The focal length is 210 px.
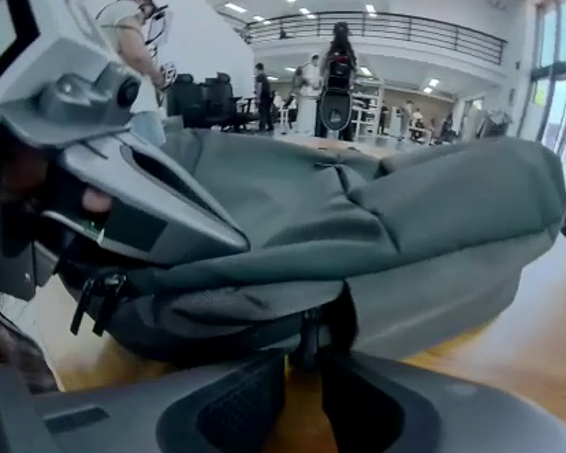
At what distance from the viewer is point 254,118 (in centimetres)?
342.9

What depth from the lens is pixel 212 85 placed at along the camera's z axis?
3.05 m

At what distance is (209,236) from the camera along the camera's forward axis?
0.11 meters

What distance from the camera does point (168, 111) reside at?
272.5 centimetres
